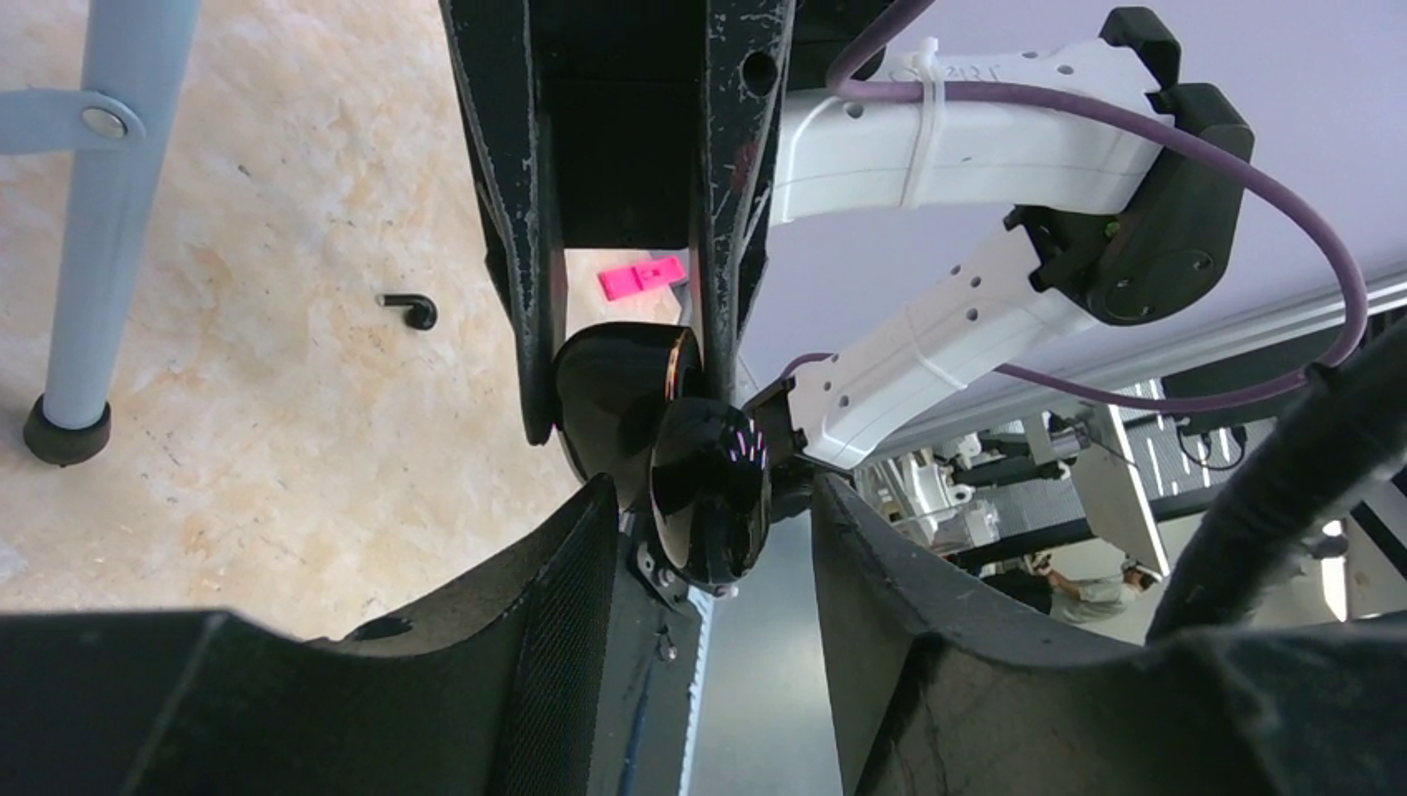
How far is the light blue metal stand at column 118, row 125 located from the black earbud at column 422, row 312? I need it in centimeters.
26.6 centimetres.
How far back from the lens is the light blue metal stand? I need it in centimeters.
12.6 centimetres.
